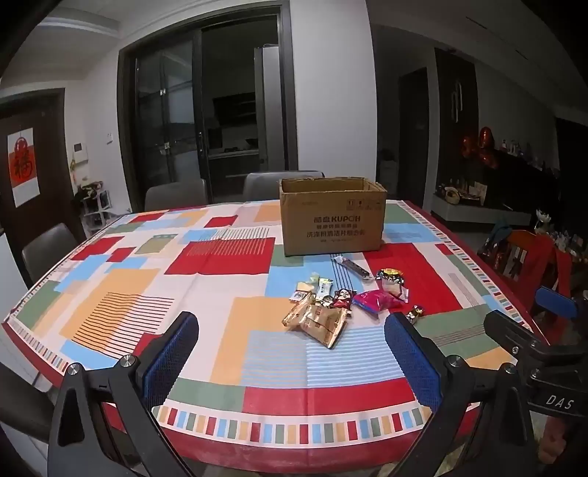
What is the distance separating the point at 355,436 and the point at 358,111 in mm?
1740

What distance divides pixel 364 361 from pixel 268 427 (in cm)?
15.3

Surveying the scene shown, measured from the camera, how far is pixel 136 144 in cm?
156.5

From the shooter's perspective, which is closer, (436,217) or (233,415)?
(233,415)

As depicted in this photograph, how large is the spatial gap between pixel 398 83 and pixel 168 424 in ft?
13.90

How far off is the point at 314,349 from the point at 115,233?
926 mm

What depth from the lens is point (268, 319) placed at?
1.159 feet

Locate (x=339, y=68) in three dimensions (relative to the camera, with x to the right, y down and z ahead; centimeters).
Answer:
(34.4, -129.7, 119.9)

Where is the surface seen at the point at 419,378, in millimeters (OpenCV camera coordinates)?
(50, 51, 68)

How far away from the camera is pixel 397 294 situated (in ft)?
1.21

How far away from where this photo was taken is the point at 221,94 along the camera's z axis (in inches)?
106.14

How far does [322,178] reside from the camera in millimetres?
579

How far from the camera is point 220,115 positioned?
2.90m

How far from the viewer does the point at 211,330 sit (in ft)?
1.09

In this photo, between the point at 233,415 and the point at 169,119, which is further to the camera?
the point at 169,119

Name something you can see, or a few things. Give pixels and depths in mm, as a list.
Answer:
- dark stick pack [351,266]: 454 mm
- tan packet [323,323]: 308 mm
- pink packet [375,301]: 337 mm
- gold candy [415,314]: 315 mm
- open cardboard box [333,216]: 476 mm
- table [228,294]: 412 mm

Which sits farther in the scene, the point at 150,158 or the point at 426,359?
the point at 150,158

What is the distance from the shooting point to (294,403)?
22.4cm
